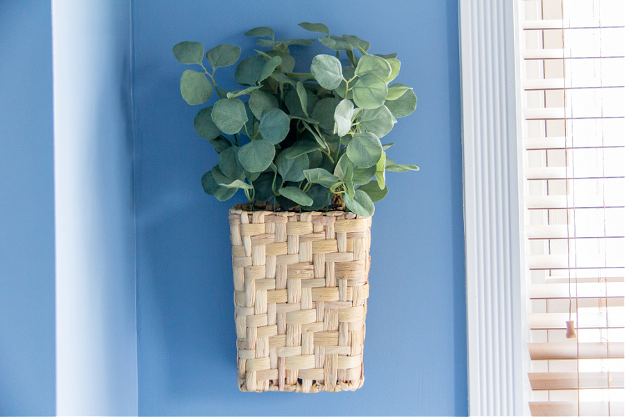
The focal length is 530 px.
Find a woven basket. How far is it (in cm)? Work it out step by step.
Pixel: (299, 299)
Edges: (298, 213), (302, 391)
Span in pixels = sqrt((302 - 298)^2 + (391 - 213)^2) = 178 px
Physical span ≈ 31.5 cm
Distance from the camera = focal length * physical span / span in pixels = 530 * 31.5 / 178 = 93.8 cm
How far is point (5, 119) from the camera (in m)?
0.76
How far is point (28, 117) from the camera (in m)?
0.76
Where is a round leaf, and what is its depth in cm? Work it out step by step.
Pixel: (373, 67)
Edges: (357, 64), (391, 69)
Span in pixels = sqrt((391 - 357)^2 + (69 - 64)^2) = 34 px
Physical span ≈ 5.3 cm
Distance from the camera = focal length * physical span / span in pixels = 530 * 5.3 / 34 = 82.6 cm
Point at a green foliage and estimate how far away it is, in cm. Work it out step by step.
Pixel: (298, 120)
Edges: (183, 97), (417, 168)
Span in pixels = sqrt((417 - 183)^2 + (168 - 97)^2) = 245 px
Physical span ≈ 42.1 cm
Distance from the camera = focal length * physical span / span in pixels = 530 * 42.1 / 245 = 91.1 cm
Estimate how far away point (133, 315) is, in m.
1.06
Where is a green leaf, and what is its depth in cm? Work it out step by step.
Pixel: (364, 149)
Edges: (355, 164), (373, 134)
Span in pixels = sqrt((373 - 355)^2 + (164 - 134)^2) = 35 px
Physical span ≈ 5.5 cm
Distance from the camera = focal length * physical span / span in pixels = 530 * 5.5 / 35 = 83.3 cm
